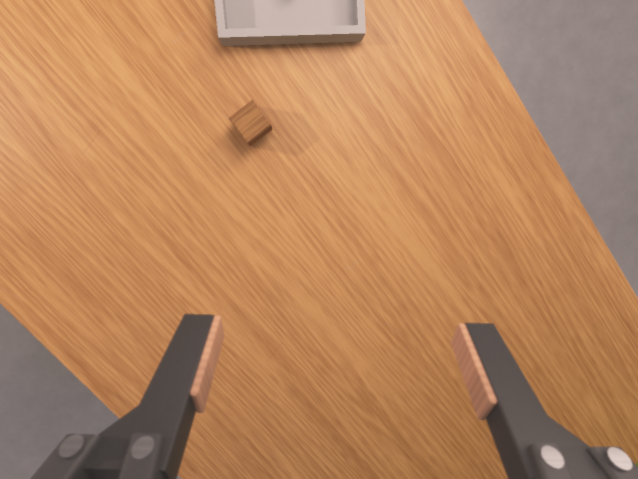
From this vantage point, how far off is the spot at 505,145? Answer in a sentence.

The photo places the spot at 505,145 at a depth of 33.7 centimeters.

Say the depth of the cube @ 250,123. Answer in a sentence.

The depth of the cube @ 250,123 is 28.8 centimeters.

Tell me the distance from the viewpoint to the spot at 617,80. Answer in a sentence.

Seen from the camera, the spot at 617,80 lies at a depth of 125.7 centimeters.

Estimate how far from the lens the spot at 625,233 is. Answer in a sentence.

Measured from the camera, the spot at 625,233 is 135.4 centimeters away.

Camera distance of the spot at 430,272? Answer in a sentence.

The spot at 430,272 sits 35.0 centimeters from the camera.

